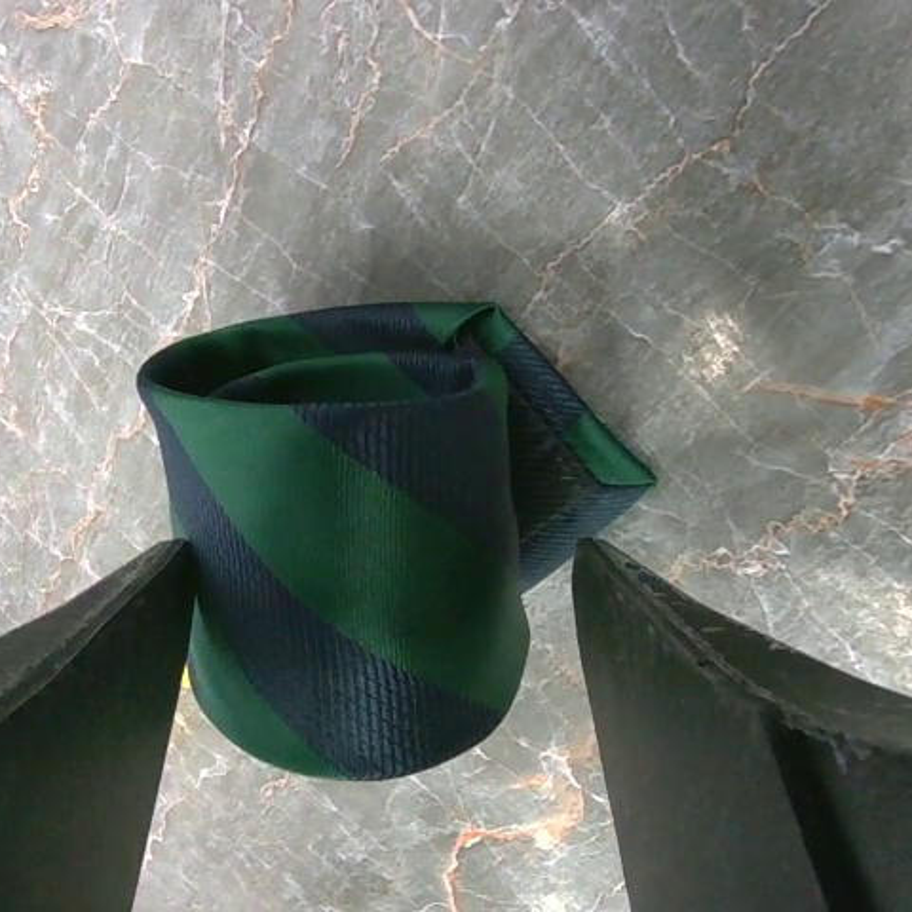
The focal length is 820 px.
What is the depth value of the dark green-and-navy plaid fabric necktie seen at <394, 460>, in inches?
5 in
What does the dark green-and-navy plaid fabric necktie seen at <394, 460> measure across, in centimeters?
9 cm
